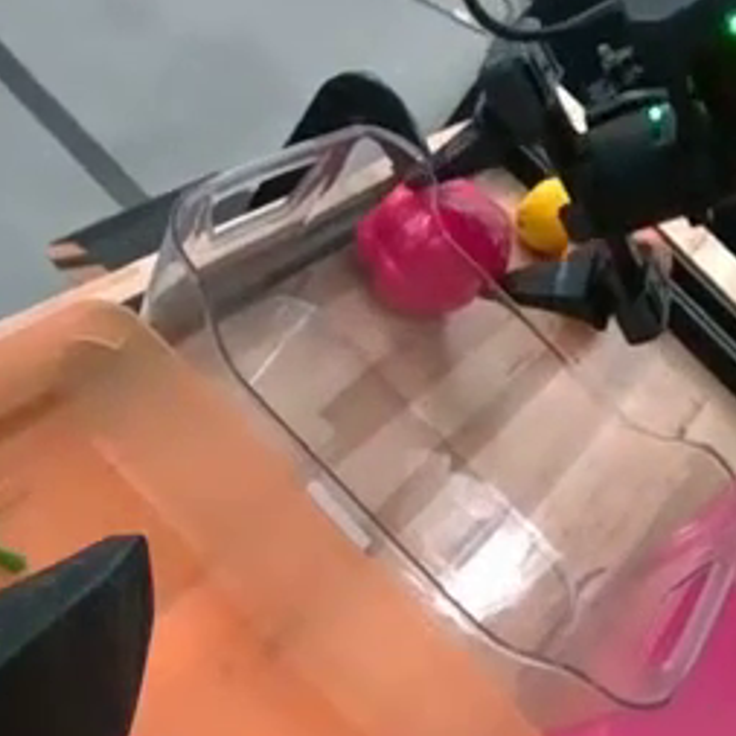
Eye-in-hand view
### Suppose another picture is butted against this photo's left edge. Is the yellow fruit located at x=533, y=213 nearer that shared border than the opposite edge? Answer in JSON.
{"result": "no"}

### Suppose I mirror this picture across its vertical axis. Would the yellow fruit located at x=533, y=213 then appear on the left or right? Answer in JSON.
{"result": "left"}

